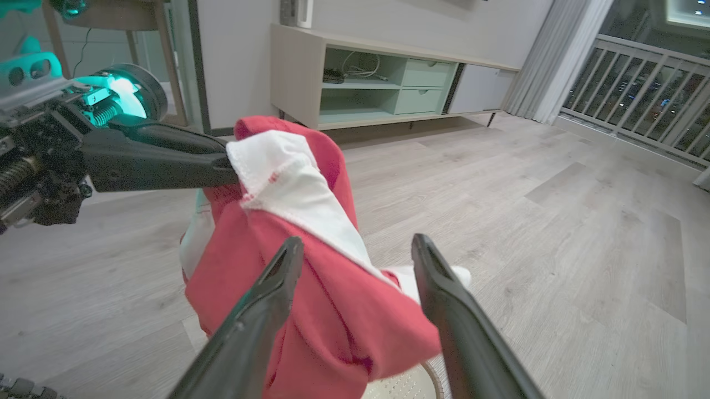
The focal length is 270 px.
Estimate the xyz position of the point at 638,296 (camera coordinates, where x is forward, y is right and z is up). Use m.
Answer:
(0.967, 1.033, -0.350)

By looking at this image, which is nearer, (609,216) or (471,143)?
(609,216)

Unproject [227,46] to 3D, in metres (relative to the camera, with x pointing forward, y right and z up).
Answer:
(1.230, -0.572, 0.690)

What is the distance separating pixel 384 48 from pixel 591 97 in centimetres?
326.0

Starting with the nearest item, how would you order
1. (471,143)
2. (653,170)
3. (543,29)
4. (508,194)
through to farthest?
(508,194) < (471,143) < (653,170) < (543,29)

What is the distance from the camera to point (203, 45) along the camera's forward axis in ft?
3.836

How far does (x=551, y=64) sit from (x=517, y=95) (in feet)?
1.462

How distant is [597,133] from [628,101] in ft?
1.581

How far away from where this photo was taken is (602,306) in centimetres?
88.5

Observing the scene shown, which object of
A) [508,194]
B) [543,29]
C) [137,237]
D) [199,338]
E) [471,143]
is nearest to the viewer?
[199,338]

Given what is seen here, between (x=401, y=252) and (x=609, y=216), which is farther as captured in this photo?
(x=609, y=216)

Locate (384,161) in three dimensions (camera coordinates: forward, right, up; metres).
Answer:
(1.519, 0.162, 0.209)

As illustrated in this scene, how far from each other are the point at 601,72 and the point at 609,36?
1.271 feet

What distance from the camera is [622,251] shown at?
1.209m

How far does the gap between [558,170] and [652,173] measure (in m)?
1.385

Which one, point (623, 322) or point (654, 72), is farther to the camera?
point (654, 72)

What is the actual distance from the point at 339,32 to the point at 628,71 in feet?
11.312

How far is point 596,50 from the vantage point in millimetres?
3028

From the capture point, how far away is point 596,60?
119.80 inches

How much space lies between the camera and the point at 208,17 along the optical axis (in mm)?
1125

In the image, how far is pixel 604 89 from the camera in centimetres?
309.0

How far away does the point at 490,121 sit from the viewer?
267.9 cm

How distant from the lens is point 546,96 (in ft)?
10.356
